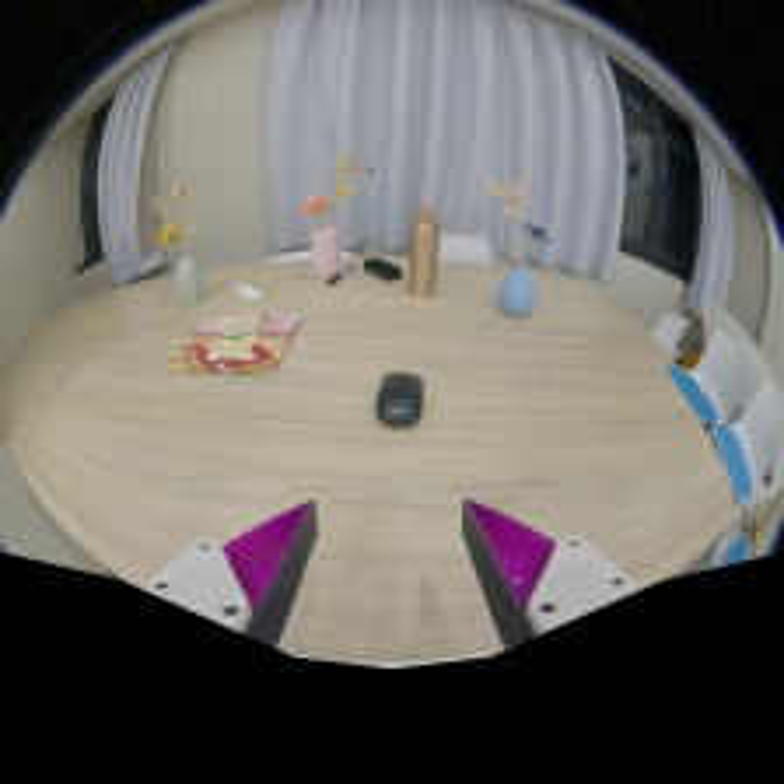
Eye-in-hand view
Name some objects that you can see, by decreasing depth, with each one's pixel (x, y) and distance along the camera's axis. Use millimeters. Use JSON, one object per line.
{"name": "white chair", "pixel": [470, 250], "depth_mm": 1238}
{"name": "pink vase", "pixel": [323, 243], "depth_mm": 692}
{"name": "light green vase", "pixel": [190, 278], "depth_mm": 623}
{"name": "artificial flower", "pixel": [316, 204], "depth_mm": 606}
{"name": "blue vase", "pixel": [516, 292], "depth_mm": 604}
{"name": "brown bottle", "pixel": [425, 232], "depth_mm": 594}
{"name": "artificial flower", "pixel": [166, 236], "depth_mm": 531}
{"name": "colorful mouse pad", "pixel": [229, 344], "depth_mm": 524}
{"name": "black computer mouse", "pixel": [400, 397], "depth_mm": 387}

